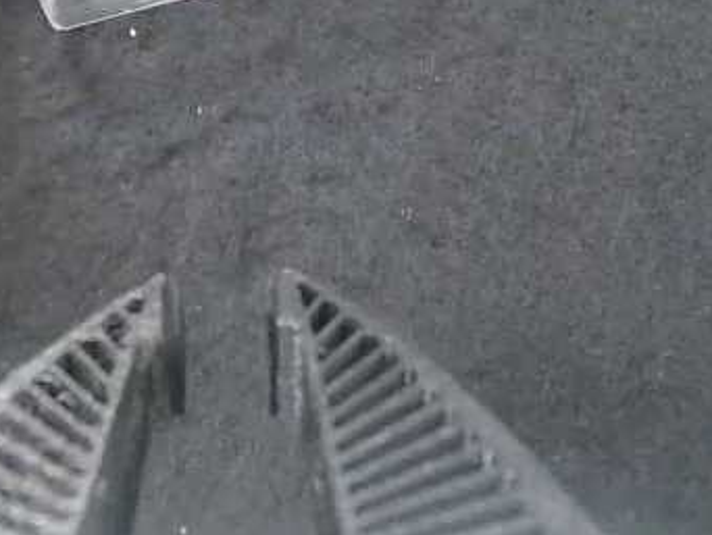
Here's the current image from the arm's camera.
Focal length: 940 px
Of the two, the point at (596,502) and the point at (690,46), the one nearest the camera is the point at (596,502).
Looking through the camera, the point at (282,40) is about 22 cm away.
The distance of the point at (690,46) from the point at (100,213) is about 15 cm.
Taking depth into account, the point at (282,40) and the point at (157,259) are 6 cm apart.
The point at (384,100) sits 22 cm from the camera.
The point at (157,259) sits 21 cm from the camera.
